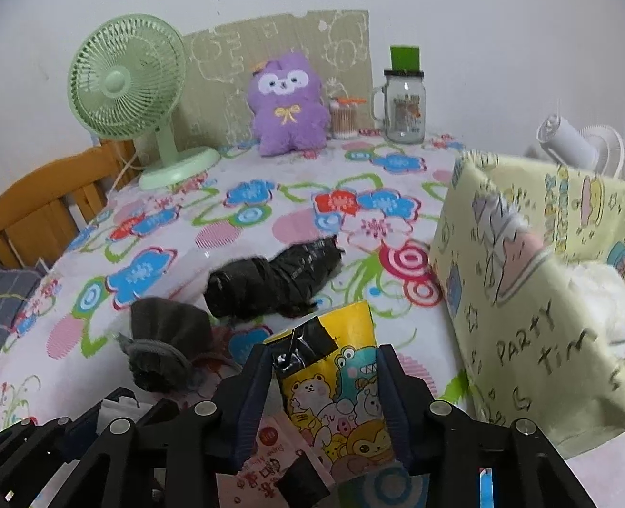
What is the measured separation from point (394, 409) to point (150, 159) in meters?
0.73

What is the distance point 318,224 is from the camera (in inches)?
11.55

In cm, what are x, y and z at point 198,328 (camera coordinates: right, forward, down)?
(-7.0, 16.6, 4.4)

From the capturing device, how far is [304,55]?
20.09 inches

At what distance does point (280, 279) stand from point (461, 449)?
0.500 feet

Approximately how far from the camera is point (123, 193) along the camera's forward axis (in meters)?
0.50

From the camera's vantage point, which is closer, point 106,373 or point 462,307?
point 462,307

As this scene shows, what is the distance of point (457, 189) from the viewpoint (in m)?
0.15

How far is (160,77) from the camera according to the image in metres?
0.34

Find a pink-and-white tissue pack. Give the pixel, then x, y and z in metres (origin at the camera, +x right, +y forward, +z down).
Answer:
(268,466), at (-0.018, 0.090, 0.081)

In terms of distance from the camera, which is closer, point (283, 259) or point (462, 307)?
point (462, 307)

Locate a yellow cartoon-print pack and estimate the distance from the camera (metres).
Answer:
(339, 395), 0.107 metres

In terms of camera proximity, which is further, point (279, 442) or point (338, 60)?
point (338, 60)

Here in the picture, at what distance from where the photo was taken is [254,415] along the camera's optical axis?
0.08 meters

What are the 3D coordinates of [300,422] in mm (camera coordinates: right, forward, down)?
(-6, 106, 68)

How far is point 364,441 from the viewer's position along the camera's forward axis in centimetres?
9.9

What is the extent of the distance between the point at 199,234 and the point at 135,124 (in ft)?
0.84

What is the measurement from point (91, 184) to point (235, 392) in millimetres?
783

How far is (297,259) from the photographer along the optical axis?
0.21m
